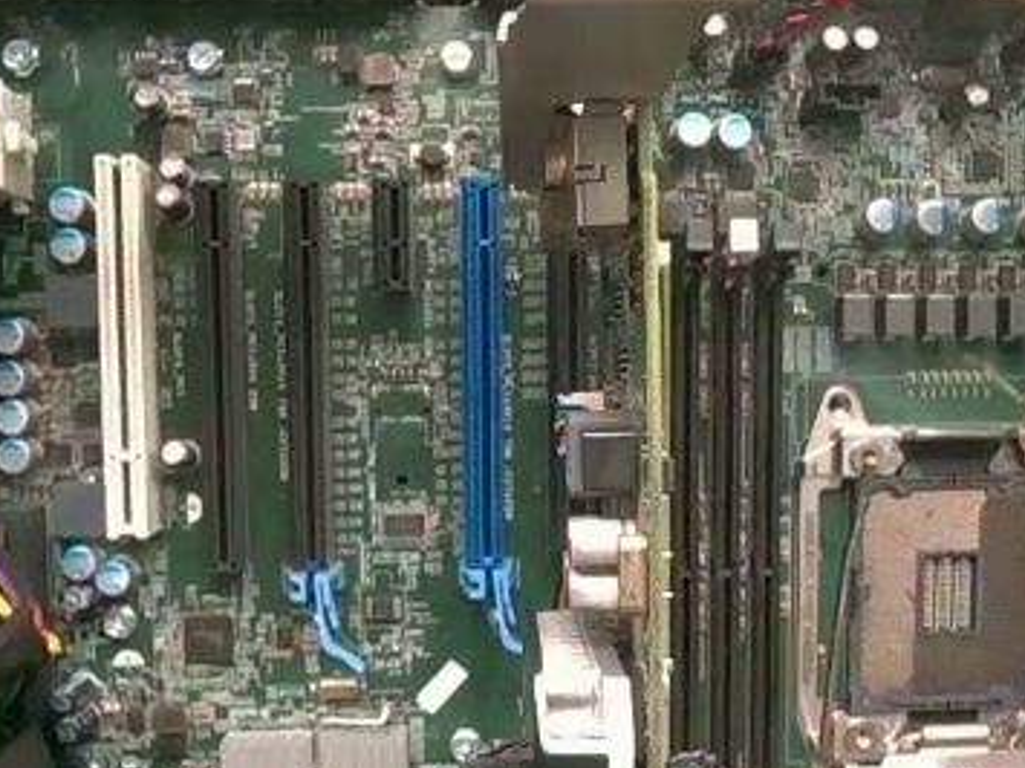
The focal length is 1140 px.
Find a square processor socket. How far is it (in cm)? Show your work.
Pixel: (951, 552)
Opposite edges: (943, 712), (953, 484)
Apparent size = √((953 − 943)² + (712 − 484)²) = 228 px
Physical size ≈ 5.8 cm
Depth = focal length × physical size / apparent size = 1140 × 5.8 / 228 = 29.0 cm
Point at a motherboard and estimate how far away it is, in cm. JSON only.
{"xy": [324, 394], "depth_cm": 27.0}
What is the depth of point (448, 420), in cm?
27.4
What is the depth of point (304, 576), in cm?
26.2
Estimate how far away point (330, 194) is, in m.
0.27
